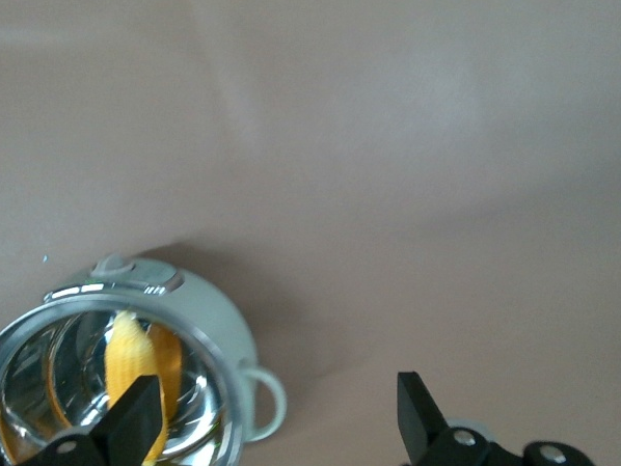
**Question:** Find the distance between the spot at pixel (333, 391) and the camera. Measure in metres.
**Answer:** Its depth is about 0.49 metres.

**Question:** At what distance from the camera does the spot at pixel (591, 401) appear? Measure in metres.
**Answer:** It's 0.51 metres away.

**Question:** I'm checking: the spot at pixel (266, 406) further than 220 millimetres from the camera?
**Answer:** yes

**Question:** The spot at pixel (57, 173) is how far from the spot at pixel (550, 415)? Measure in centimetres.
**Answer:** Roughly 66 centimetres in a straight line.

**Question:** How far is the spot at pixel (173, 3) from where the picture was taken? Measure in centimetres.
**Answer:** Depth: 42 centimetres.

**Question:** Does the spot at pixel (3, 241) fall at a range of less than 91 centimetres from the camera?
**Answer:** yes

